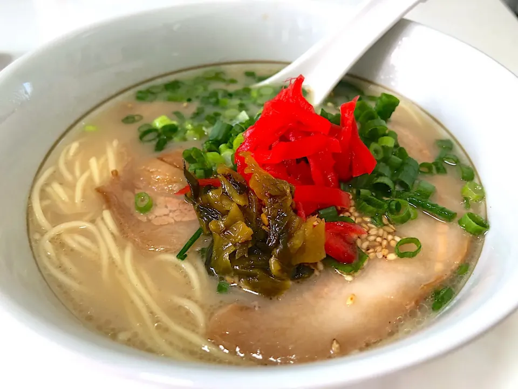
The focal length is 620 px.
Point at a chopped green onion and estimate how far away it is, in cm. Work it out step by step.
Location: (431, 208)
Endpoints: (405, 196), (454, 218)
Size in pixels = √((454 - 405)² + (218 - 196)²) = 54 px
True size ≈ 2.0 cm
Depth = focal length × true size / size in pixels = 620 × 2.0 / 54 = 23.0 cm
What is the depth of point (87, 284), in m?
0.21
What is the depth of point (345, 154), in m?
0.23
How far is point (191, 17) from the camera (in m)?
0.29
